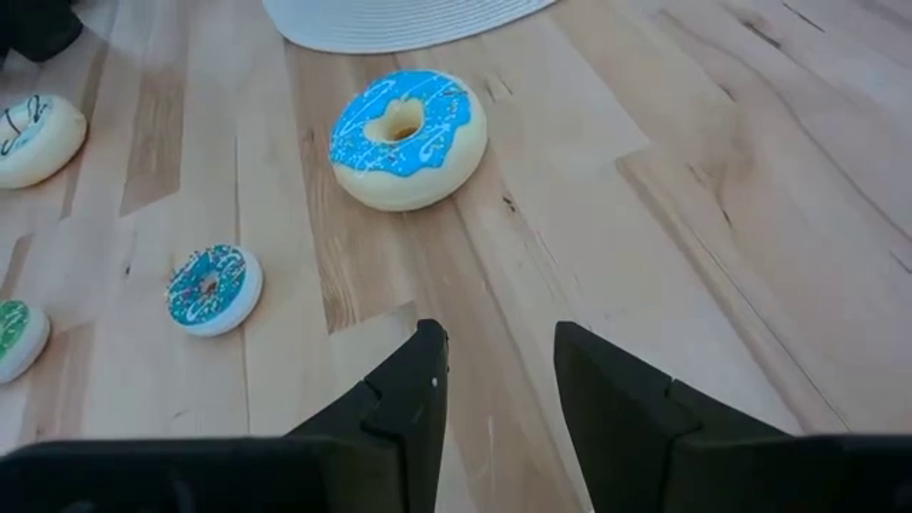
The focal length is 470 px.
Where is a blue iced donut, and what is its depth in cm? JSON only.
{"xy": [378, 156], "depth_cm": 22.1}
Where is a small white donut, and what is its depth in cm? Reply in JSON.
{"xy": [43, 126], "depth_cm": 33.9}
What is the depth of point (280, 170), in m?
0.283
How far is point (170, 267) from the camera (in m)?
0.267
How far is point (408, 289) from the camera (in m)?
0.215
